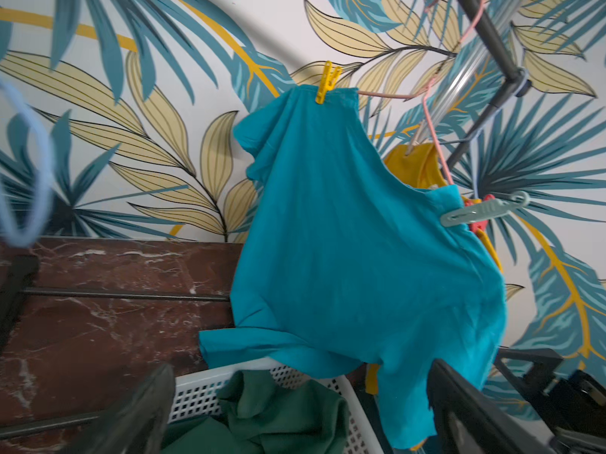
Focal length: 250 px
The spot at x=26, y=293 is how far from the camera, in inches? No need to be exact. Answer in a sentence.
The camera is 15 inches from the spot at x=26, y=293.
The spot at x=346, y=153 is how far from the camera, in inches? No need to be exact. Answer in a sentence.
The camera is 15 inches from the spot at x=346, y=153.
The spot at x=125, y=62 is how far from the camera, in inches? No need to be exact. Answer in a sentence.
The camera is 16 inches from the spot at x=125, y=62.
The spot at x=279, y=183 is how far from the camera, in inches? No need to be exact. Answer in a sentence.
The camera is 18 inches from the spot at x=279, y=183.
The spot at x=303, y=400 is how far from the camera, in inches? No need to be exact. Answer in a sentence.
The camera is 14 inches from the spot at x=303, y=400.
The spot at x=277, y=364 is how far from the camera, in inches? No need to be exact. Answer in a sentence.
The camera is 17 inches from the spot at x=277, y=364.
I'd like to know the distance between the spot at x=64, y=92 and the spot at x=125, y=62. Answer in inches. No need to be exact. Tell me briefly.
roughly 4 inches
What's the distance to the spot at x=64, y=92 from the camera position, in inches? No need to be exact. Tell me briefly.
About 16 inches from the camera.
